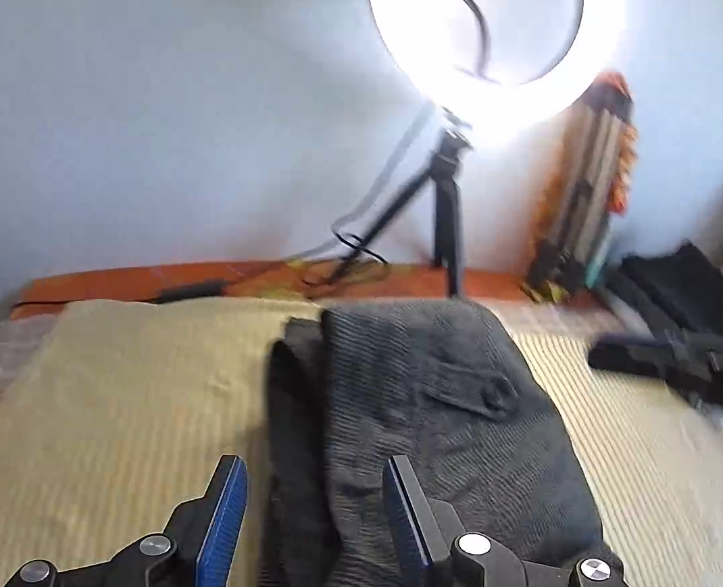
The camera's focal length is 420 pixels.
Which is further into the scene, the small black tripod or pixel (265, 215)? Answer in a sentence. Answer: Pixel (265, 215) is further away.
Point to the yellow striped bedspread, then give the depth in centimetres. Answer: (107, 450), 20.8 cm
Is the distance from the camera to pixel (626, 173) smaller than the distance from the camera to pixel (263, 431)? Answer: nope
Report the point-to-point distance between pixel (526, 83) and pixel (614, 180). Tell me briefly. Answer: About 18.4 cm apart.
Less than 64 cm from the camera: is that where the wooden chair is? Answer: No wooden chair in view, so I can't say.
